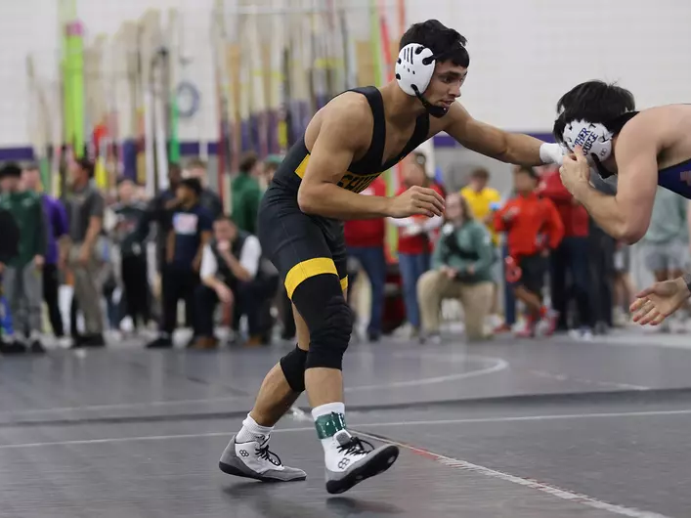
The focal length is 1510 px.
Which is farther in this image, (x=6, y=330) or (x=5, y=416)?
(x=6, y=330)

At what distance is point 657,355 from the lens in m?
12.4

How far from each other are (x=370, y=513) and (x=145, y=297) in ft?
42.1

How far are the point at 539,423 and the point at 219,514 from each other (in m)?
3.09

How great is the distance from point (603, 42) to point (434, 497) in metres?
22.1

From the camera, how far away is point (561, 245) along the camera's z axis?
51.8 feet

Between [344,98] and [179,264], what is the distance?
1058cm

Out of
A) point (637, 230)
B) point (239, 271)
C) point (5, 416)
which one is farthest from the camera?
point (239, 271)

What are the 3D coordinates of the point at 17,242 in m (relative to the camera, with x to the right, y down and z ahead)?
(-3.34, -0.16, 15.45)

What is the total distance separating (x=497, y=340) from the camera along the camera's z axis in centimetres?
1575

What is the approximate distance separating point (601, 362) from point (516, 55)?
15.2 m

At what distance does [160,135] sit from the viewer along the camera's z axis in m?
21.8

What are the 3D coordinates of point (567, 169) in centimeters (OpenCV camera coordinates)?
(76, -30, 515)

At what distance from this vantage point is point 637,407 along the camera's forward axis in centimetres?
858

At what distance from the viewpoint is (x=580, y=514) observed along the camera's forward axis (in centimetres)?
470

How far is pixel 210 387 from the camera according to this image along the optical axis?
10.6 metres

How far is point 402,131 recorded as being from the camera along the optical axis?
5689 millimetres

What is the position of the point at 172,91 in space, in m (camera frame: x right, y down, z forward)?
(-2.52, -2.44, 22.08)

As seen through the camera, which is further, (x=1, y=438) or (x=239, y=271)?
(x=239, y=271)

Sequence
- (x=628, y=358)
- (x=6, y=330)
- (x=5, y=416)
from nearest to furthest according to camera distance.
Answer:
(x=5, y=416) → (x=628, y=358) → (x=6, y=330)

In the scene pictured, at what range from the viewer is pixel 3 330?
19.8m

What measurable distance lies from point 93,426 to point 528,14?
1925 cm
